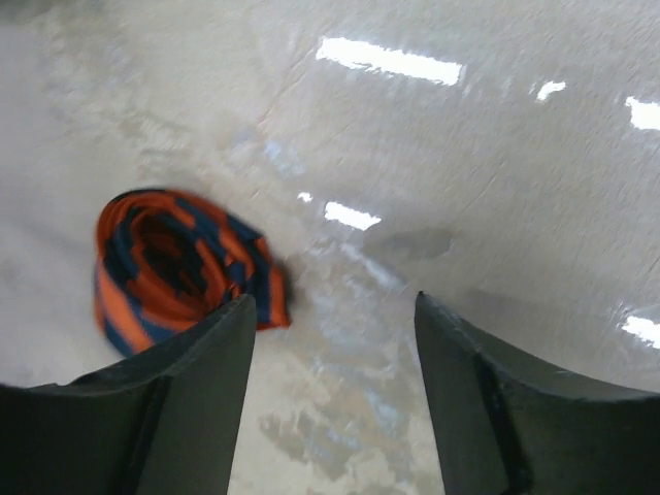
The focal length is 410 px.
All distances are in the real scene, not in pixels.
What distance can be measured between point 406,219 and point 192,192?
0.123m

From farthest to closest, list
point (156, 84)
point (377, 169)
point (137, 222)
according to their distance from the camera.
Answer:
point (156, 84), point (137, 222), point (377, 169)

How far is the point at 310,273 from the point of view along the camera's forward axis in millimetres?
199

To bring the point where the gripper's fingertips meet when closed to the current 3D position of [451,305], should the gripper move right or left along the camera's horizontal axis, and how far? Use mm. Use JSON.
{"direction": "right", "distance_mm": 49}

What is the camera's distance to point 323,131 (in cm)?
17.6

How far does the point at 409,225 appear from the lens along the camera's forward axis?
0.169 m

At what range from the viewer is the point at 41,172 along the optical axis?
28.8 centimetres

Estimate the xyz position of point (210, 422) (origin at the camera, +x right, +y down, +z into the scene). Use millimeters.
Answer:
(-31, 41, 98)

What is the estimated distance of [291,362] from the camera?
222mm

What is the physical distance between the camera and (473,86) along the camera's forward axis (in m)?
0.144

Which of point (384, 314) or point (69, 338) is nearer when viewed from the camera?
point (384, 314)

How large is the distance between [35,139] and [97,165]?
0.068 metres

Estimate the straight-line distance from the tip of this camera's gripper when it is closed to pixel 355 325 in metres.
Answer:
0.050

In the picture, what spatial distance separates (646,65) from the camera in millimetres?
120

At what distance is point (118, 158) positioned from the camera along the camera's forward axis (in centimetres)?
24.4

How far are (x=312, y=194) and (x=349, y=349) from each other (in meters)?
0.077

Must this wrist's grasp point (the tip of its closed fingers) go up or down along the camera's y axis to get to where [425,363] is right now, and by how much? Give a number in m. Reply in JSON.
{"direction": "down", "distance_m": 0.019}

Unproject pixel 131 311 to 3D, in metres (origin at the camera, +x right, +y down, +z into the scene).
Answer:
(-0.093, 0.026, 0.181)

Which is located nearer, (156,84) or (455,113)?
(455,113)

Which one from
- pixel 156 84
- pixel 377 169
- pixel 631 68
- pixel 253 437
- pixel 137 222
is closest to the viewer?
pixel 631 68

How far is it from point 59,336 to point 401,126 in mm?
342

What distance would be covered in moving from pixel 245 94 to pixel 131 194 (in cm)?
7.5

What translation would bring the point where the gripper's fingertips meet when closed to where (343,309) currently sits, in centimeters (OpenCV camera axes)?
(0.4, 0.9, 4.6)

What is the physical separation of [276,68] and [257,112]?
22mm

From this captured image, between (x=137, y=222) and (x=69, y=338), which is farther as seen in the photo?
(x=69, y=338)

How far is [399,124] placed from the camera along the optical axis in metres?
0.160

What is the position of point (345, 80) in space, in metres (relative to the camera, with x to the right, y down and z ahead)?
(0.003, -0.071, 0.165)
